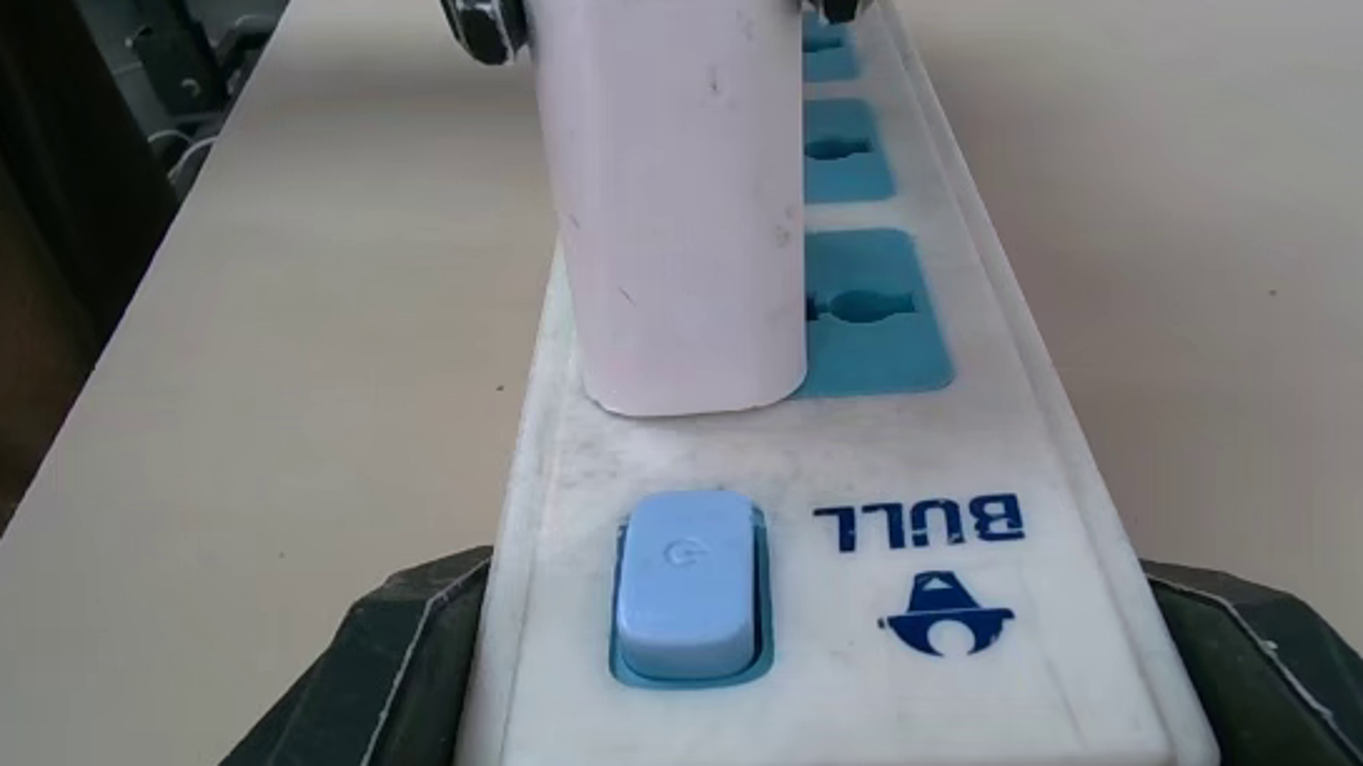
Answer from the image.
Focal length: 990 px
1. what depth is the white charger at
8.0 centimeters
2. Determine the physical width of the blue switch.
1.1 centimeters
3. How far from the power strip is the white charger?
4.0 centimeters
